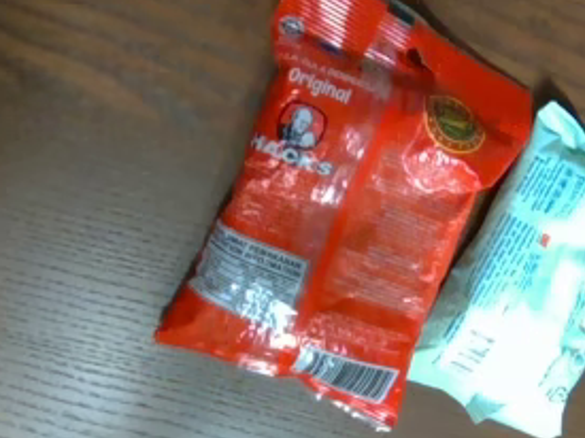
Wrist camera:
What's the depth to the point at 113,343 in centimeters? 30.0
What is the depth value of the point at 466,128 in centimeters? 27.1
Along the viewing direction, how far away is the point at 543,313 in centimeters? 28.6
